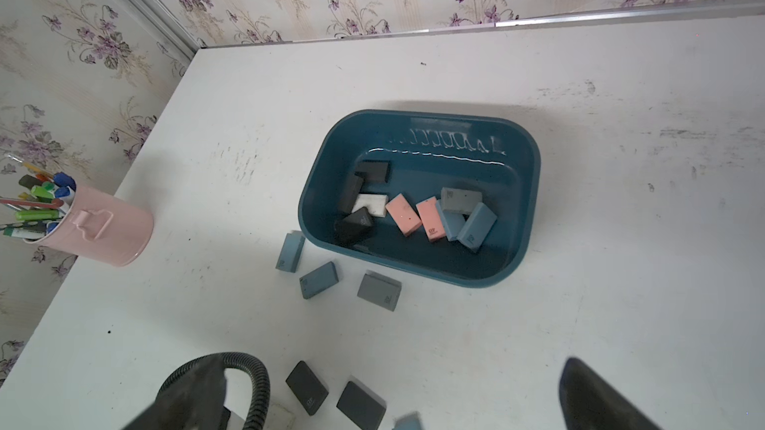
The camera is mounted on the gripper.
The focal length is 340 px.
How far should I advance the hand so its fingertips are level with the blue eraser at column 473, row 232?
9.1 in
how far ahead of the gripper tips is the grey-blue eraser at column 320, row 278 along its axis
9.7 in
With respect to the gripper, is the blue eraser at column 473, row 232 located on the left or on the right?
right
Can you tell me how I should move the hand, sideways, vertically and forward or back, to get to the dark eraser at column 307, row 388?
left: 3.3 in, down: 9.6 in, forward: 6.4 in
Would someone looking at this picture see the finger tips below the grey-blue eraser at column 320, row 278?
yep
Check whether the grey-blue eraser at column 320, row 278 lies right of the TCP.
nope
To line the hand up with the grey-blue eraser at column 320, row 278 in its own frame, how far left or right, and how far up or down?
left: 3.1 in, down: 7.1 in
